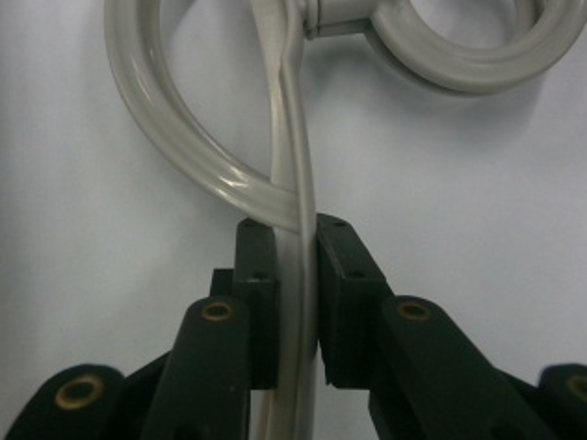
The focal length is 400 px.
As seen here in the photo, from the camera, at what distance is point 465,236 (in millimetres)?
135

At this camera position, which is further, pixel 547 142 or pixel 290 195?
pixel 547 142

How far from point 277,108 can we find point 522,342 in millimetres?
103

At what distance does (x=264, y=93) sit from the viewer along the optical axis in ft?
0.45

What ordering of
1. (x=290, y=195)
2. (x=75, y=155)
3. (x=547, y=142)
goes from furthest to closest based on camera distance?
(x=547, y=142) > (x=75, y=155) > (x=290, y=195)

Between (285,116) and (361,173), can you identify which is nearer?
(285,116)

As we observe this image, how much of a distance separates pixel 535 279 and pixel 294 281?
0.290ft

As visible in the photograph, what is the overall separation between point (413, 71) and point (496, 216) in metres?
0.06

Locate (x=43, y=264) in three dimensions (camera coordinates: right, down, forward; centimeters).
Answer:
(-7.6, 1.4, 11.6)

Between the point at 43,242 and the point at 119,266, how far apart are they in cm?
2.5

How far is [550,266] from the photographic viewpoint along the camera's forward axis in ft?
0.45

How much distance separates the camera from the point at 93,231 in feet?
0.40

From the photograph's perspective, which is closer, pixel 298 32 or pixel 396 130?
pixel 298 32

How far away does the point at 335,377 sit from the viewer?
76 millimetres

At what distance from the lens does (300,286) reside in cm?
8.9

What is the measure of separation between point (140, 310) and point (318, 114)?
3.39 inches

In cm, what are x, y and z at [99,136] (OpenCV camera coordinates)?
(-6.4, -2.8, 12.8)

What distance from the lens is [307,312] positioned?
0.09 meters

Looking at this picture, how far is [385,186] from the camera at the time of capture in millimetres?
136

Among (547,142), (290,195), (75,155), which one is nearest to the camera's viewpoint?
(290,195)

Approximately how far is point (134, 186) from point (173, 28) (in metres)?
0.06

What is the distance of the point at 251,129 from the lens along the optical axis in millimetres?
134

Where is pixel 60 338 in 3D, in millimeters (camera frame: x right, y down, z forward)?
(-68, 35, 112)
